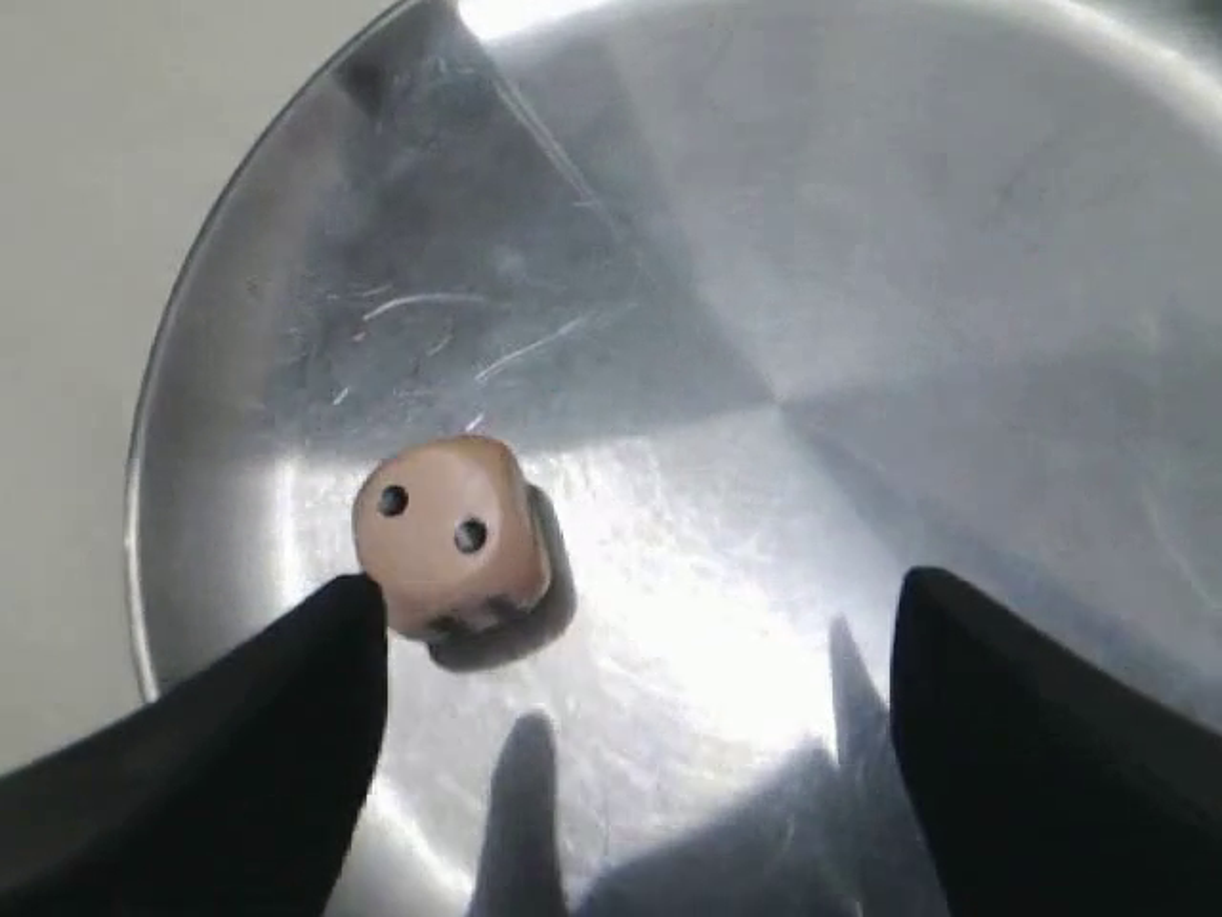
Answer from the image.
The die near (x=451, y=545) is roughly 0.029m across.
The picture puts the die near (x=451, y=545) at a depth of 0.150m.
